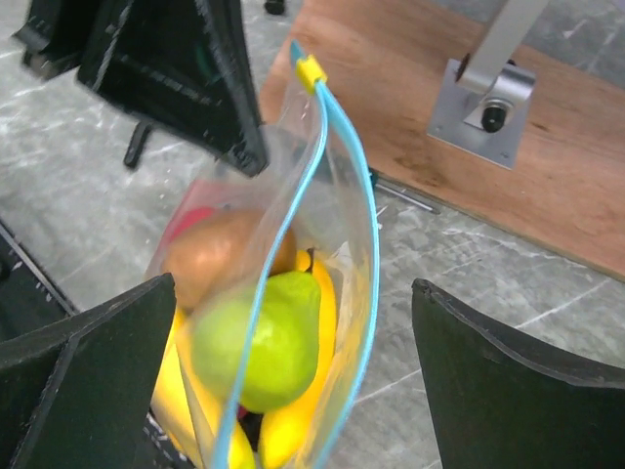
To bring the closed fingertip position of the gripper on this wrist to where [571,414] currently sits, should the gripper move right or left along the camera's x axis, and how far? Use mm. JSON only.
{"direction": "right", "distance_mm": 44}

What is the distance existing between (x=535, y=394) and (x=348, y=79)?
41.4 centimetres

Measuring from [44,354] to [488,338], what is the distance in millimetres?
88

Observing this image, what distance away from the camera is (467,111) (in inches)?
17.19

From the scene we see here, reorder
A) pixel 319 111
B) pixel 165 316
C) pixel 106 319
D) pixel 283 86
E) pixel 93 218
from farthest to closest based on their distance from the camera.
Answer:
pixel 283 86, pixel 93 218, pixel 319 111, pixel 165 316, pixel 106 319

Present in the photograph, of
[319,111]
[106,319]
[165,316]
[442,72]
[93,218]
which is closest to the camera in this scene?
[106,319]

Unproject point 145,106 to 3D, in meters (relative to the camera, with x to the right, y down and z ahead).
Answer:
(-0.074, -0.057, 0.185)

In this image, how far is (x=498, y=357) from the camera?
81mm

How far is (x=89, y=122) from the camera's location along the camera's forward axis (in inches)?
15.64

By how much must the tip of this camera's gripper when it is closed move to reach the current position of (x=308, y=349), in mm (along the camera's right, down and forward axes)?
(5, 46, 88)

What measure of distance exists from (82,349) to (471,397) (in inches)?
3.34

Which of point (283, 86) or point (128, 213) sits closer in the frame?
point (128, 213)

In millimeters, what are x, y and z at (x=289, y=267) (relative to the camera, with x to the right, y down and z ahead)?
(-15, 22, 283)

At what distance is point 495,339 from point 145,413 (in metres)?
0.099

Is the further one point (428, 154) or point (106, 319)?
point (428, 154)

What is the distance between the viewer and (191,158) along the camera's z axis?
0.404 meters

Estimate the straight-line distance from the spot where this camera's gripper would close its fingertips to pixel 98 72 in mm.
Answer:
116

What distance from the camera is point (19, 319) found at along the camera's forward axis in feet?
1.136

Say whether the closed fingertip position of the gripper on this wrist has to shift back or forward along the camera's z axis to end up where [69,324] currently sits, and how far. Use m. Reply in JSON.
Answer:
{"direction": "back", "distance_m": 0.053}

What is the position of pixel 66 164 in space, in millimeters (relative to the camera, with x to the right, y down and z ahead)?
(-226, -64, 385)

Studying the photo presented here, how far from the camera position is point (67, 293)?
359mm

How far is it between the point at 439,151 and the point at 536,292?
0.172 meters

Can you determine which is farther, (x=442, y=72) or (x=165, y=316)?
(x=442, y=72)

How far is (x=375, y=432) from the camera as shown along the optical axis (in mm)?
372

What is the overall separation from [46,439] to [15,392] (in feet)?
0.046

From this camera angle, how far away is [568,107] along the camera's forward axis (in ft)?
1.558

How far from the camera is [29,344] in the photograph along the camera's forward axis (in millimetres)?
84
